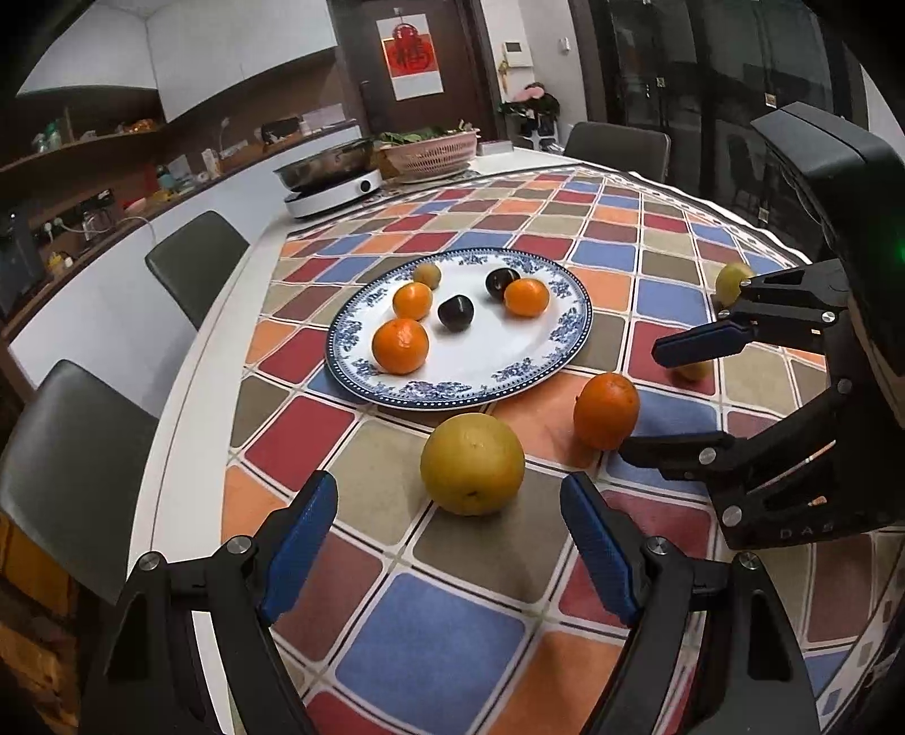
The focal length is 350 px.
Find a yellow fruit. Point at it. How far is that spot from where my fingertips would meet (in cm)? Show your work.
Where the fingertips would meet: at (448, 474), depth: about 13.1 cm
Yellow fruit: at (473, 463), depth: about 14.0 cm
Ahead = object depth - fingertip depth = 14.0 - 13.1 = 0.9 cm
Right of the fingertips: about 1.0 cm
Down from the fingertips: about -0.2 cm
Straight-line distance = sqrt(ahead^2 + right^2 + down^2) = sqrt(0.9^2 + 1.0^2 + (-0.2)^2) = 1.4 cm
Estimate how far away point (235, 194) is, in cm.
142.2
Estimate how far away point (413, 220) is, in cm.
51.2
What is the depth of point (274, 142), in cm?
143.8
